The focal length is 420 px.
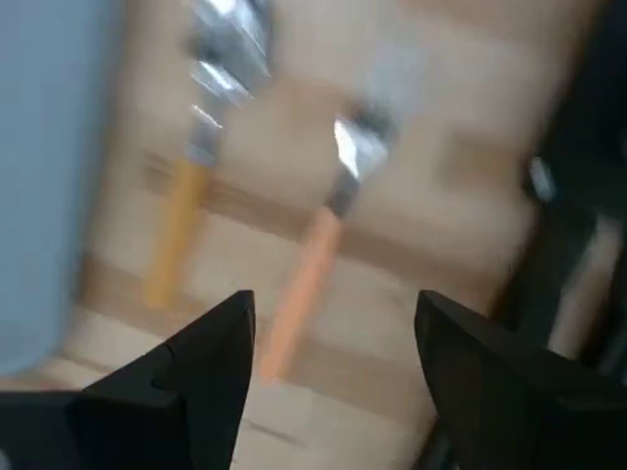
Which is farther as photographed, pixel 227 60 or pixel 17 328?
pixel 17 328

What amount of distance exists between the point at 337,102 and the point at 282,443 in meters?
0.225

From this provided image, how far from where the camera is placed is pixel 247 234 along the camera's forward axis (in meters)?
0.248

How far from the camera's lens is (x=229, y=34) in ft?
0.702

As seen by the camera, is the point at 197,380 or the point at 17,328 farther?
the point at 17,328

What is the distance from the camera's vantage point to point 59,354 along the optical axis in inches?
11.04

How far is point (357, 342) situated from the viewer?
26.2 centimetres

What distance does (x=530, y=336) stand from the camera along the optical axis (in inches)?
8.92

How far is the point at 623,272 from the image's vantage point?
218 mm

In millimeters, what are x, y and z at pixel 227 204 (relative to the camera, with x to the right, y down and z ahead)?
(-50, -18, 244)

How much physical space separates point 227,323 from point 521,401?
52 mm

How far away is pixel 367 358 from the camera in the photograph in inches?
10.41

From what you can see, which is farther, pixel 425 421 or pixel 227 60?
pixel 425 421

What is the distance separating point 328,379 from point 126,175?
17.7cm

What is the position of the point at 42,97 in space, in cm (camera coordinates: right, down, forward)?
(-15.6, -7.9, 23.4)

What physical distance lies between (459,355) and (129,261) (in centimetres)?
22.6

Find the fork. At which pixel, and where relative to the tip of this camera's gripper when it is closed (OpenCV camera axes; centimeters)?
(323, 235), offset (0.0, -1.9, 13.5)

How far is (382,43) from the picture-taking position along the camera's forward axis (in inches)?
8.50
